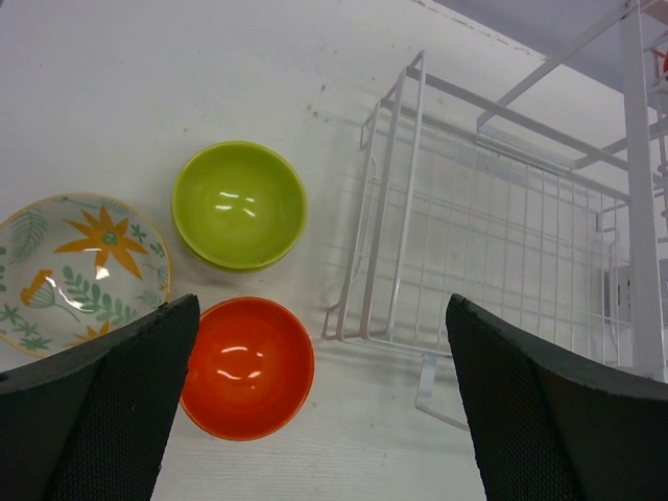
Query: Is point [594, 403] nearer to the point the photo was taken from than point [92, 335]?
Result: yes
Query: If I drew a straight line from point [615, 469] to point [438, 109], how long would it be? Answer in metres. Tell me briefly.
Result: I get 0.524m.
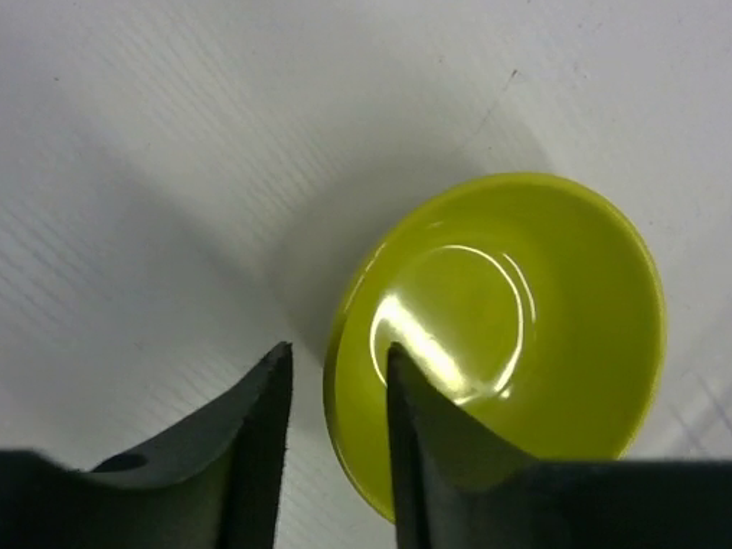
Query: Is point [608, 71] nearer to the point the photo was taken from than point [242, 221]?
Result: no
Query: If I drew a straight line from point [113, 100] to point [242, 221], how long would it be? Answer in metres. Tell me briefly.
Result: I get 0.051m.
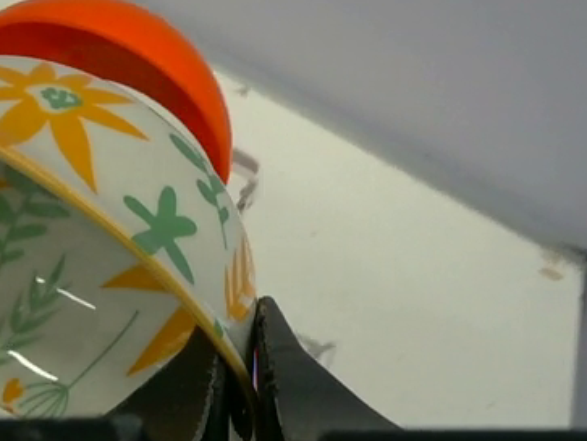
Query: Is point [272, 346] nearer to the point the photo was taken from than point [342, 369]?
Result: yes
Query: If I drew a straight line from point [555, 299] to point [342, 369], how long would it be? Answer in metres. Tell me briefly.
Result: I get 0.286m.
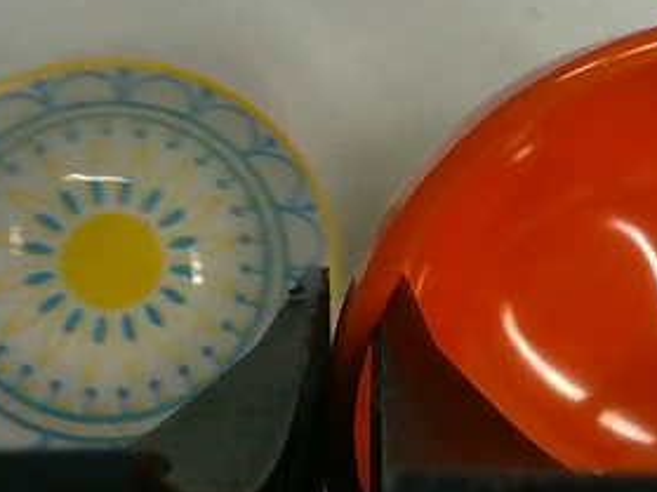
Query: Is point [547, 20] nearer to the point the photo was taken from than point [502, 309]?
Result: no
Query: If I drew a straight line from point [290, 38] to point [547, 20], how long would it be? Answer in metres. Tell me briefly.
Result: I get 0.098m.
